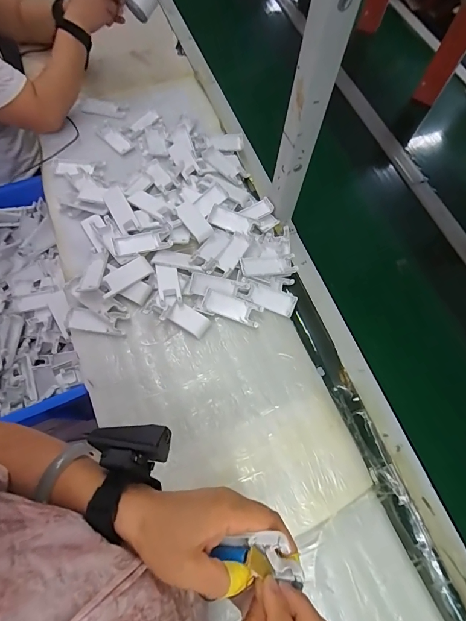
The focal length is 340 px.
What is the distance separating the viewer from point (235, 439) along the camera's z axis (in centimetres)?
52.1

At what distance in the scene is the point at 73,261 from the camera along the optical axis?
24.05 inches

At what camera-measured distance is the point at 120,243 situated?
2.030 feet

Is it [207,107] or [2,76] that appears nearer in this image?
[2,76]

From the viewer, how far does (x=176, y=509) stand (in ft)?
0.90

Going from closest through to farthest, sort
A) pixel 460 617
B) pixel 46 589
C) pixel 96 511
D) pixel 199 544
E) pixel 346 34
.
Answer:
pixel 46 589, pixel 199 544, pixel 96 511, pixel 346 34, pixel 460 617

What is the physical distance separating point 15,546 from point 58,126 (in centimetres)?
78.6

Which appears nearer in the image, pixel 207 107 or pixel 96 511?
pixel 96 511

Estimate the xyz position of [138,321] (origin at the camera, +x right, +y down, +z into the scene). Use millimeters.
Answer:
(-164, 18, 591)

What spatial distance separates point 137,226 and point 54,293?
0.745 ft

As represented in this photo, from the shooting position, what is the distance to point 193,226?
25.36 inches

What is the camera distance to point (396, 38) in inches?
48.48

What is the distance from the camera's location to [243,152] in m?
0.74

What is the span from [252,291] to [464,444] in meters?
0.40

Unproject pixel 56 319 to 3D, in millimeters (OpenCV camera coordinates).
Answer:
(-352, 19, 676)

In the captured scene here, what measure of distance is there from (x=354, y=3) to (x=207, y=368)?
1.673 feet

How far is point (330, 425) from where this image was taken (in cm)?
53.4

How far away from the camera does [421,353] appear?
1.943 ft

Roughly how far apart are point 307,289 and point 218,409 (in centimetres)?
26.9

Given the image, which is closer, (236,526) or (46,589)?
(46,589)

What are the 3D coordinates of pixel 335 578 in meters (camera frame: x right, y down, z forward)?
(0.140, 0.367, 0.465)

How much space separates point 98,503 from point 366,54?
1611 millimetres

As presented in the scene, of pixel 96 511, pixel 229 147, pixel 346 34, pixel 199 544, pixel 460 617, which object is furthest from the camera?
pixel 229 147
